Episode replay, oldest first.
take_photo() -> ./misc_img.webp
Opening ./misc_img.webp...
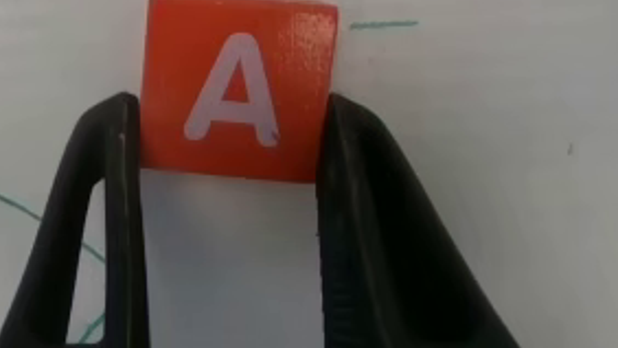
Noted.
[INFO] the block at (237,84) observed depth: 110 mm
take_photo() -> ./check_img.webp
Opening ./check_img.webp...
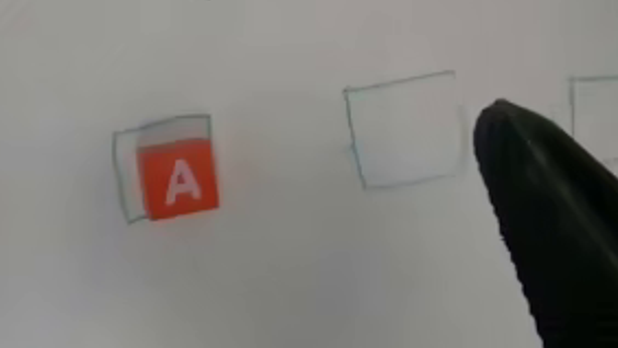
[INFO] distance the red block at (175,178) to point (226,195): 33 mm
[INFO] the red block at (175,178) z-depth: 288 mm
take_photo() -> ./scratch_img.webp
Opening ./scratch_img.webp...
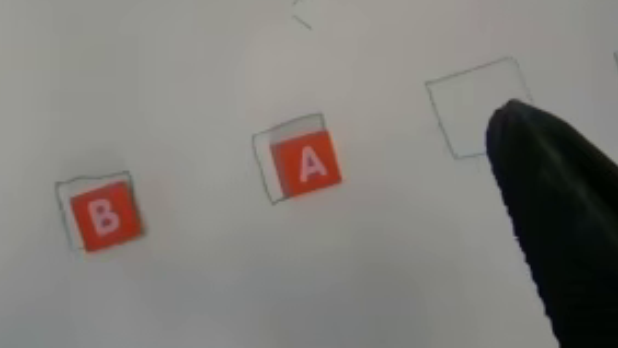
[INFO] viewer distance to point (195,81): 382 mm
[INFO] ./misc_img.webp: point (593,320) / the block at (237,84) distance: 88 mm
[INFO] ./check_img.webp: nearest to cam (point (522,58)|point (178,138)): point (178,138)
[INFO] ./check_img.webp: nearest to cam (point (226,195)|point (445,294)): point (226,195)
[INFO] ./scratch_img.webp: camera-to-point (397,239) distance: 420 mm
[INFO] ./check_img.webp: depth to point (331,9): 322 mm
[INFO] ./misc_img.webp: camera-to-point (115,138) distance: 103 mm
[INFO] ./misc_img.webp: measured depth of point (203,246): 134 mm
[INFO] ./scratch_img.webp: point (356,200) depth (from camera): 412 mm
